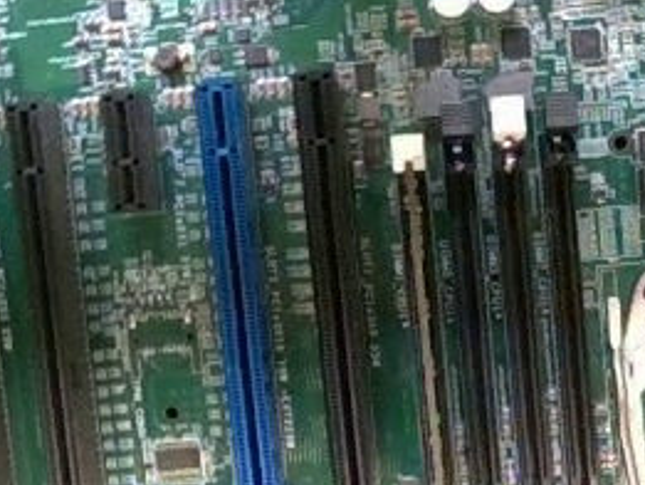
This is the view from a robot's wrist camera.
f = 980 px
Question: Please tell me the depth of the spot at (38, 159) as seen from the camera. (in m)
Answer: The spot at (38, 159) sits 0.208 metres from the camera.

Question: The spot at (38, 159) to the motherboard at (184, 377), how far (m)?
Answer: The direct distance between the spot at (38, 159) and the motherboard at (184, 377) works out to 0.056 metres.

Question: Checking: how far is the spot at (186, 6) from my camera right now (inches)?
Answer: From where the picture was taken, the spot at (186, 6) is about 8.4 inches away.

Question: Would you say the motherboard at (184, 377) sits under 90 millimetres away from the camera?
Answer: No.

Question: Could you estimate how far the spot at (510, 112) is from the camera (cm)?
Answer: The spot at (510, 112) sits 18.8 centimetres from the camera.

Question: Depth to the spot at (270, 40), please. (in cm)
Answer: Along the camera's viewing axis, the spot at (270, 40) is 21.2 centimetres out.

